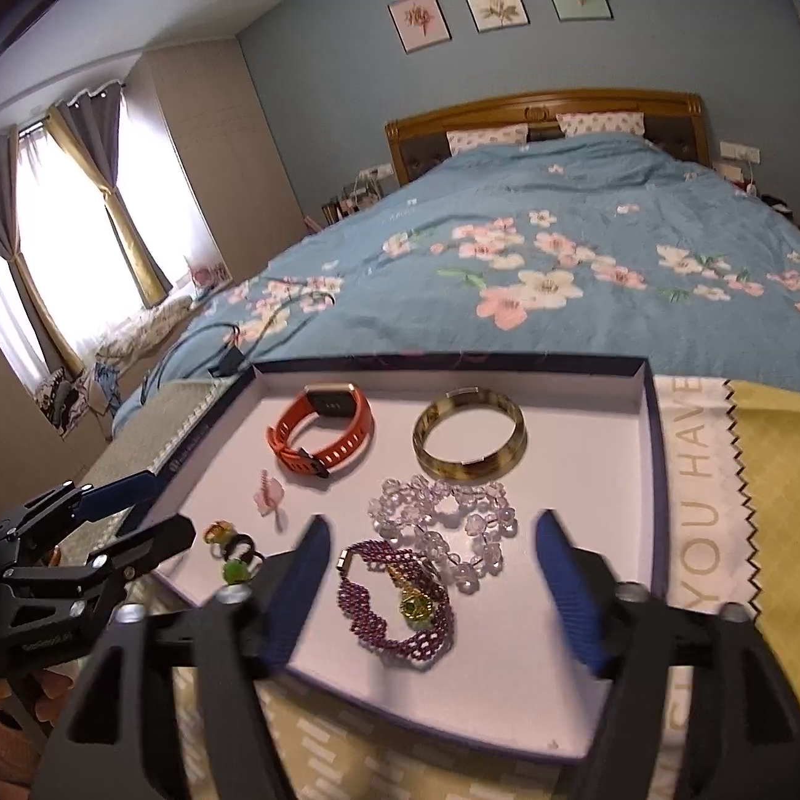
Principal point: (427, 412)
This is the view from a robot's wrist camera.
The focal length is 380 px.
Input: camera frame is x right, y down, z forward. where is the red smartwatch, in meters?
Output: [-0.055, -0.016, 0.238]
